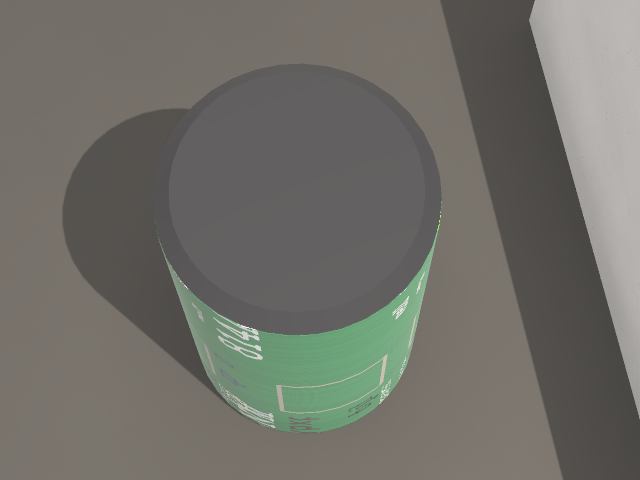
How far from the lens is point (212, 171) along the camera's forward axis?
32.1 cm

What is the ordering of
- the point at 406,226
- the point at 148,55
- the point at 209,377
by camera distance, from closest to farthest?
the point at 406,226
the point at 209,377
the point at 148,55

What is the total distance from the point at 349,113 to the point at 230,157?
1.15 inches

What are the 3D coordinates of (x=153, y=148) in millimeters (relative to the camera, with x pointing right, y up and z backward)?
(-53, 29, -454)

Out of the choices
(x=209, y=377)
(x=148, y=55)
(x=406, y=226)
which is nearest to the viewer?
(x=406, y=226)

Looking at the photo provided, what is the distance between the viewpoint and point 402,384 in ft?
1.408

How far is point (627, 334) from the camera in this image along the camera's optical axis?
42.1 centimetres

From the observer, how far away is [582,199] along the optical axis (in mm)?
443

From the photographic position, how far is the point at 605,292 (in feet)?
1.434

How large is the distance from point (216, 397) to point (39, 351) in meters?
0.056

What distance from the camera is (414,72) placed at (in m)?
0.463

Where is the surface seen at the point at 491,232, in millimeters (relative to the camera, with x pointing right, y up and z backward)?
(54, 2, -445)

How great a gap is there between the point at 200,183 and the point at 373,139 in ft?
0.133

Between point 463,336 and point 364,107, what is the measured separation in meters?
0.128

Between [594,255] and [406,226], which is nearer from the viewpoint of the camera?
[406,226]

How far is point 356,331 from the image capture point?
321 mm

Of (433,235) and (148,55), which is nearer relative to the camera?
(433,235)

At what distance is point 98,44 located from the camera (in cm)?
46.6

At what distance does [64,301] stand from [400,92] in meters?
0.127

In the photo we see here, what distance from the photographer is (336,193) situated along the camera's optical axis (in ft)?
1.046

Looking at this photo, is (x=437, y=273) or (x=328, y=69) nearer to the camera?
(x=328, y=69)

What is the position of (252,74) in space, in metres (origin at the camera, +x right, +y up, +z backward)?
(-0.016, 0.039, -0.331)

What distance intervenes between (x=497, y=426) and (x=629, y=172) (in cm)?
8.9
